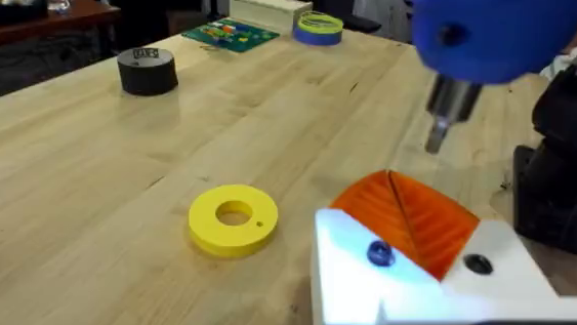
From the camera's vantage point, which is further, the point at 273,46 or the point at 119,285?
the point at 273,46

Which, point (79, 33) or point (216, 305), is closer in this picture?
point (216, 305)

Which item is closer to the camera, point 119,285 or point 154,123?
point 119,285

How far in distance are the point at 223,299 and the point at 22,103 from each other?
0.443 metres

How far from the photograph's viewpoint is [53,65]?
256.6 cm

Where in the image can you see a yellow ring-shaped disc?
(233, 218)

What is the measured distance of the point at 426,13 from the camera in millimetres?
83

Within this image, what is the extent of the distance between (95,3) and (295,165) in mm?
1186

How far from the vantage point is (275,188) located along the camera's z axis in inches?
17.05

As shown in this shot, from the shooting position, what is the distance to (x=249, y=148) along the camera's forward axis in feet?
1.625

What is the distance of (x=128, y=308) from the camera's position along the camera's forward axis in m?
0.298

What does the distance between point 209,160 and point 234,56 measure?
0.352 m

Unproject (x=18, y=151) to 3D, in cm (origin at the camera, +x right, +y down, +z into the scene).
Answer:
(-31.8, -1.3, 44.9)

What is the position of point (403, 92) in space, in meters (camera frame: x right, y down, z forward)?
(0.213, -0.129, 0.685)

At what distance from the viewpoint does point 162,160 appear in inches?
17.98

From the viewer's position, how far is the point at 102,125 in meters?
0.509

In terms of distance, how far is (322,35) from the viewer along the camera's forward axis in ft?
2.745

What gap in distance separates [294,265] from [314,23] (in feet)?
2.246
